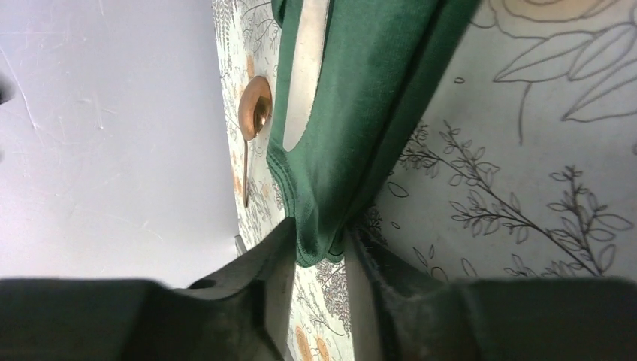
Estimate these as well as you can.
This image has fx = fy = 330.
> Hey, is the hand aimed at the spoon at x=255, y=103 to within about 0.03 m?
nope
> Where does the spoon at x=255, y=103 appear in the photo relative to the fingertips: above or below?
above
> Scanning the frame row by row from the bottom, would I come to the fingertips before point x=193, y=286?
nope
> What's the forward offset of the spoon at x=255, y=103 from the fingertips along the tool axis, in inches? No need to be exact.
5
